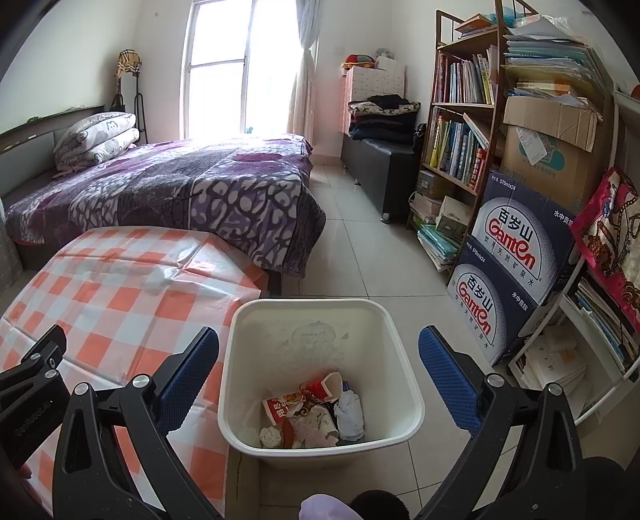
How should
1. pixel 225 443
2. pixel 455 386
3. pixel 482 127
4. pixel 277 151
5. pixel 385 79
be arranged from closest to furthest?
pixel 455 386
pixel 225 443
pixel 482 127
pixel 277 151
pixel 385 79

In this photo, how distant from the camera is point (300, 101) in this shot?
2015mm

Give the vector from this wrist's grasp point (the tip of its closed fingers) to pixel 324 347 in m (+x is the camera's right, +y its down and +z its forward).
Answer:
(0.007, 0.114, 0.285)

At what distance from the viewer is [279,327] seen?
375 mm

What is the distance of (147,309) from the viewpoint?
0.999 ft

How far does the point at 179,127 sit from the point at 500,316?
3055 millimetres

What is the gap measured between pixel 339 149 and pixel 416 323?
2184 millimetres

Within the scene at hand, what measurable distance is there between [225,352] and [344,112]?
2282mm

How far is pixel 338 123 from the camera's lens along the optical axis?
7.341ft

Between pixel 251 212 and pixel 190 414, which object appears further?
pixel 251 212

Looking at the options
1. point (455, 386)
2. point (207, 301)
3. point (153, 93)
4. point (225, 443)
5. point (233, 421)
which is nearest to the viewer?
point (455, 386)

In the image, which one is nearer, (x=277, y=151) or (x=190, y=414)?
(x=190, y=414)

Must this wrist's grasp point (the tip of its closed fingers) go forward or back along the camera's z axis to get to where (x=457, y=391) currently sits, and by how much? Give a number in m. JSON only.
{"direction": "back", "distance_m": 0.060}

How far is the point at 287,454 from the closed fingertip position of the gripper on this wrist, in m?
0.153

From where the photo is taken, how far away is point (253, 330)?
35.7cm

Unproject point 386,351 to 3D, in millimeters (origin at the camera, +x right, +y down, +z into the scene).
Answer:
(95, 128, 327)

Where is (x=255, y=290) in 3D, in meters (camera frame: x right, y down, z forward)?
(-0.108, 0.048, 0.402)

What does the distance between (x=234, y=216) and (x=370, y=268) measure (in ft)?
1.827

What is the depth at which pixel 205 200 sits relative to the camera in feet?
1.816

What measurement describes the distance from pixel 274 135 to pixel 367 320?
1.573m

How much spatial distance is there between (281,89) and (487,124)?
2.171 m

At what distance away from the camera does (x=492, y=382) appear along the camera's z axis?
6.1 cm

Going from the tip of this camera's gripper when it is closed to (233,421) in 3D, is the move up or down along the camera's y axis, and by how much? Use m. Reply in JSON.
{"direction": "down", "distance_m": 0.141}

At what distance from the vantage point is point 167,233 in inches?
19.68

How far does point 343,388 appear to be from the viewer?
1.433ft

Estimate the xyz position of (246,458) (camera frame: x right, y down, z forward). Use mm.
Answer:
(-102, 272, 249)

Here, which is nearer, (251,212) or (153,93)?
(251,212)
